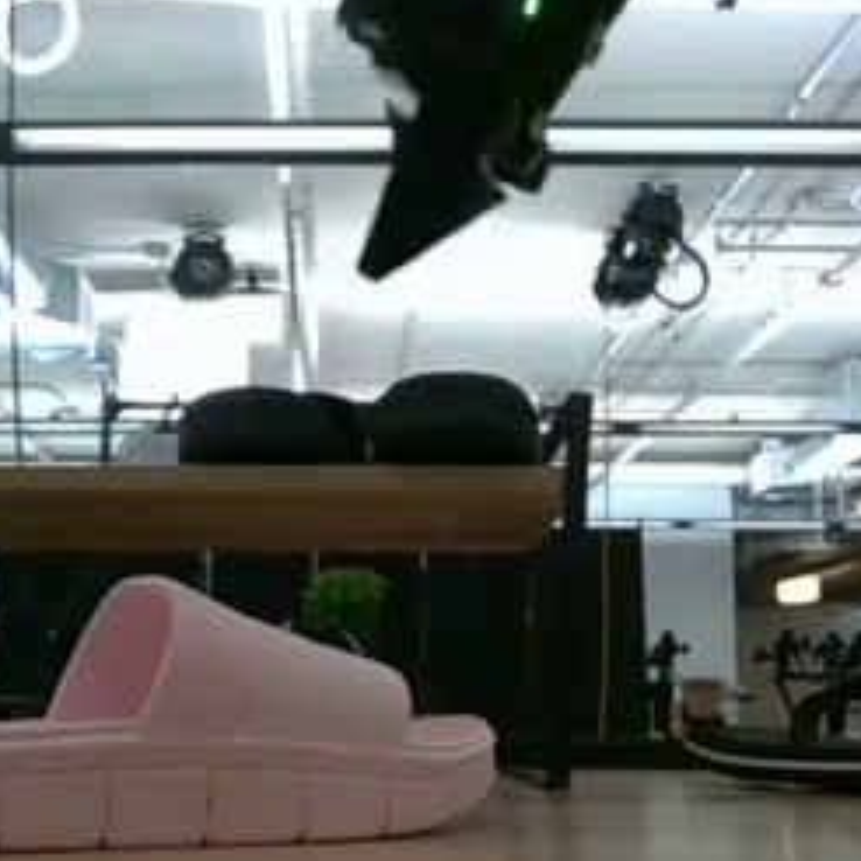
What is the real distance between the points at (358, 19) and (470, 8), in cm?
5.0
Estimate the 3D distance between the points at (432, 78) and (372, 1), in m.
0.095
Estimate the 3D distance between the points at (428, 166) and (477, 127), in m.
0.078
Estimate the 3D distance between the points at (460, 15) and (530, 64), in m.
0.037
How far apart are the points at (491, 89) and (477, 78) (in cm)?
0.7
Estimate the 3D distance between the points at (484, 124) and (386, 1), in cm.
10.5
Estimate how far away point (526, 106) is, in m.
0.500
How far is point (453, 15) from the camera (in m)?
0.497
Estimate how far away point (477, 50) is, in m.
0.438
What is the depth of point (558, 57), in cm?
49.8
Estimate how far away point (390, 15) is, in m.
0.443
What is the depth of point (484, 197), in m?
0.547
